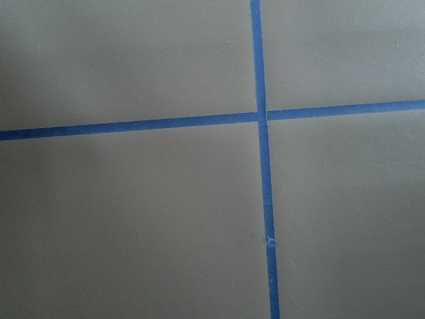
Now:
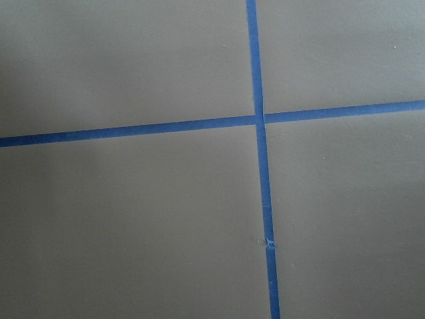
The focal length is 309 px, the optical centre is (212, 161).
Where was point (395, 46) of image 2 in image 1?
[398, 45]
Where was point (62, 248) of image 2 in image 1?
[61, 244]
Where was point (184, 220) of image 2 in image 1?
[185, 216]
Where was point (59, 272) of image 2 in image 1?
[58, 267]
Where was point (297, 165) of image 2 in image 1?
[299, 163]
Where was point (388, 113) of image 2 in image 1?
[390, 112]
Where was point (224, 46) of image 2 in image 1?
[227, 42]
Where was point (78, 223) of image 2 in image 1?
[77, 219]
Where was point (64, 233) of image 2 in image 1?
[63, 228]
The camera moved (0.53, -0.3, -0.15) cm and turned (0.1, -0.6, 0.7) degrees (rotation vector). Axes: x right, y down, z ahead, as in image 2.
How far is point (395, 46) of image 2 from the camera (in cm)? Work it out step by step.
In image 1: (398, 45)
Lens distortion: small
With the camera's turn undone = (398, 45) rotated by (-0.1, 0.6, -0.7) degrees = (401, 43)
Shift in x = 401 − 395 = 6 px, too small to triangulate
Estimated depth ≈ 32.3 cm
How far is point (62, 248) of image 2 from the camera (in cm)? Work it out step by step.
In image 1: (61, 244)
Lens distortion: small
With the camera's turn undone = (61, 244) rotated by (-0.1, 0.6, -0.7) degrees = (66, 246)
Shift in x = 66 − 62 = 4 px, too small to triangulate
Estimated depth ≈ 33.7 cm
